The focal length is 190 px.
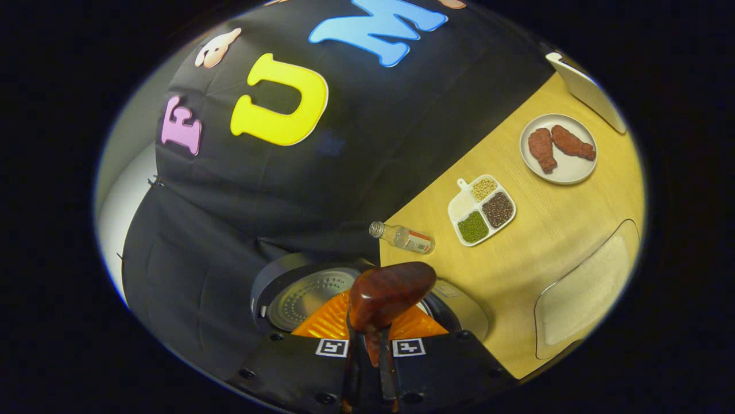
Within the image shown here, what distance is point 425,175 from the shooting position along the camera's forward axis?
24.10 inches

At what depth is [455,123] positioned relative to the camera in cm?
46.6

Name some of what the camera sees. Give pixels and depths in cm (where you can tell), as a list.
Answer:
- seed dish (480,210): 37.9 cm
- small bottle (403,237): 44.7 cm
- table (539,207)

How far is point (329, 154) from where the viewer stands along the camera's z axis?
1.789ft

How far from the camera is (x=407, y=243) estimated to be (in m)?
0.445

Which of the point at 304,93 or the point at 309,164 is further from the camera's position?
the point at 309,164

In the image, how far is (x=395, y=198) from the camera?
68.0 centimetres

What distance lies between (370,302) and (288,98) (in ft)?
1.896

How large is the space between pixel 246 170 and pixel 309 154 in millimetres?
265

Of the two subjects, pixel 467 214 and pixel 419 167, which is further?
pixel 419 167

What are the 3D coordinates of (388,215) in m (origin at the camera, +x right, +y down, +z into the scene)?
(0.078, 0.022, 0.743)

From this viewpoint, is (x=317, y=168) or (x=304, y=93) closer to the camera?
(x=304, y=93)

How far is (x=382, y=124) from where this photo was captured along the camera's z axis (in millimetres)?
483

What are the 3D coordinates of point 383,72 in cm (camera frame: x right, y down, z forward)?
(4.0, -42.2, 36.6)

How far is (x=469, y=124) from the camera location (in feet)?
1.518

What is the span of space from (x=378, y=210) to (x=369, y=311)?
2.130ft

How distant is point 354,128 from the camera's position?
1.605 ft

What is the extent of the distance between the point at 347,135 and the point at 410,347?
1.818ft
